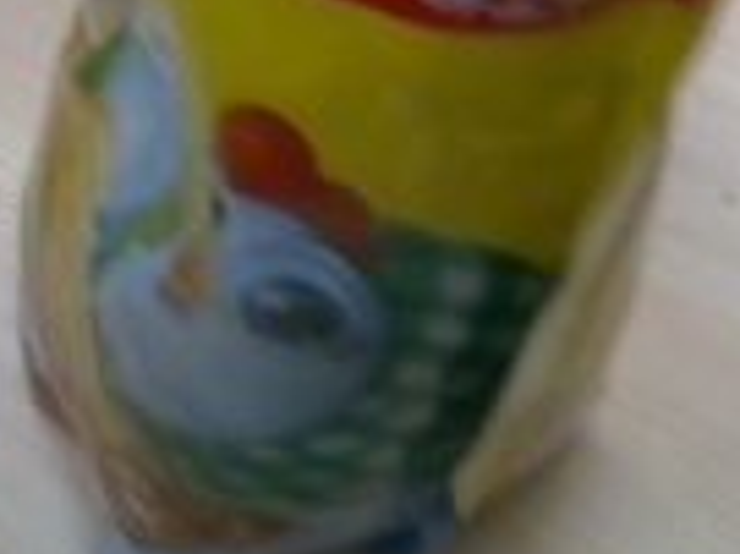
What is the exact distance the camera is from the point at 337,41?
0.085m

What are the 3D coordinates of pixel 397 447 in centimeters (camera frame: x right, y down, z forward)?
(0.2, 1.6, 12.0)

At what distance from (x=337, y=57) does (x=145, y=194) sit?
27 millimetres

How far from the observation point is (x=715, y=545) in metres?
0.176

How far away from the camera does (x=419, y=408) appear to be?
0.372 feet

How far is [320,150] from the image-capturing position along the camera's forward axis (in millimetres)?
93

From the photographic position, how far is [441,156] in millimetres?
89

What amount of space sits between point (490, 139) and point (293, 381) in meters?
0.036

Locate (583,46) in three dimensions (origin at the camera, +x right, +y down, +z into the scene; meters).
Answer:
(0.014, -0.016, 0.081)

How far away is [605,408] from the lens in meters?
0.192

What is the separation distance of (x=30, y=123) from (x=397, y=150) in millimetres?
167

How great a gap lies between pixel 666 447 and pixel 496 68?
0.386ft

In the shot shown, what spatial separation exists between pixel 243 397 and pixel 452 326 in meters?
0.025

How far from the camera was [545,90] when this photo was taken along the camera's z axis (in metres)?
0.083

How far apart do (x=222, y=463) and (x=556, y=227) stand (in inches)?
2.01

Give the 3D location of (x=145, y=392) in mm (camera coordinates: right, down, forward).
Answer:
(-24, 12, 128)

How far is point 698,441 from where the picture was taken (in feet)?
0.616

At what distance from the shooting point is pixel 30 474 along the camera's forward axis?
7.24 inches
